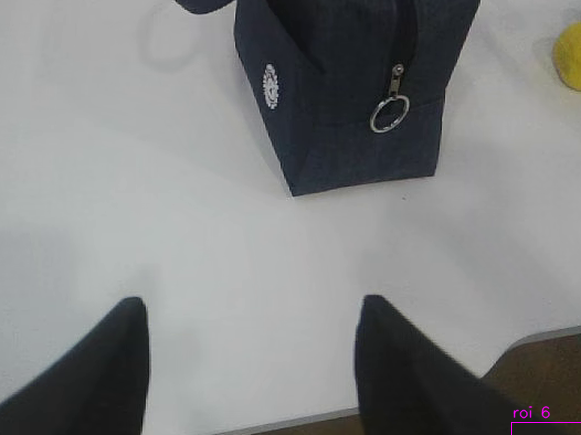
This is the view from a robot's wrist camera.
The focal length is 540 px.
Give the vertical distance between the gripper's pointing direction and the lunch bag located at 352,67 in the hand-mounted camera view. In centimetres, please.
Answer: up 2.1
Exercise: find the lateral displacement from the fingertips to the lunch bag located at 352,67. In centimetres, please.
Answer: right 6.9
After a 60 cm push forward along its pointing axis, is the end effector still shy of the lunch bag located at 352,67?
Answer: No.
